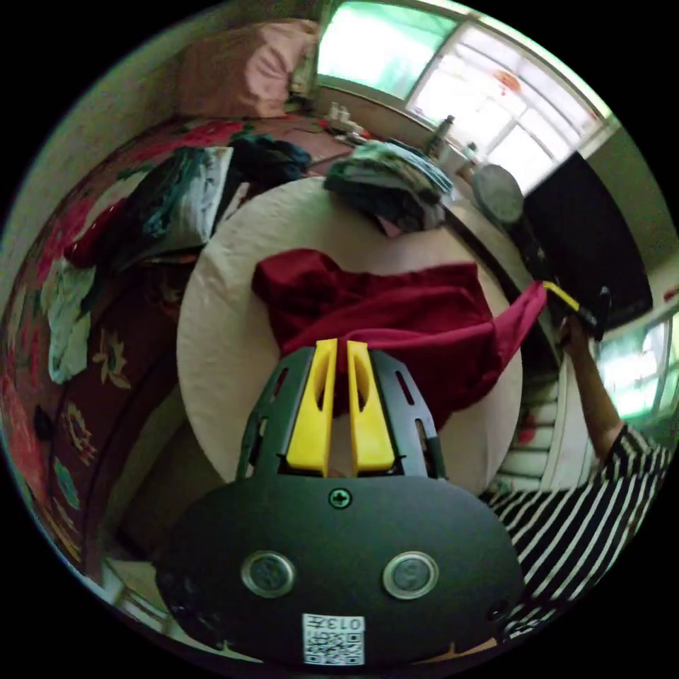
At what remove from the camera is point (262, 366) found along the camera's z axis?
0.359 metres

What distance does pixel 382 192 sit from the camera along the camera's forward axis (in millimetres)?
425

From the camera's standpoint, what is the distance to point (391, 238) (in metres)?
0.524

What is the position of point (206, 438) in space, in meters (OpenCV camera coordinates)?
(-0.264, 0.178, 0.302)

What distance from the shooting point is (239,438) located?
1.052 ft

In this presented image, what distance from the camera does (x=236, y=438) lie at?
0.320m

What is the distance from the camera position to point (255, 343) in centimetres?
36.6

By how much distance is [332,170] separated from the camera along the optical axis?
41.7 centimetres

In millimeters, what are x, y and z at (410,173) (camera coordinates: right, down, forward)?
(156, -404, 351)

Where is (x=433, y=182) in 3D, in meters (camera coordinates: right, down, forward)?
(0.223, -0.407, 0.368)

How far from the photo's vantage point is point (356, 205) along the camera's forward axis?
490 mm

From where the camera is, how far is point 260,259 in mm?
410
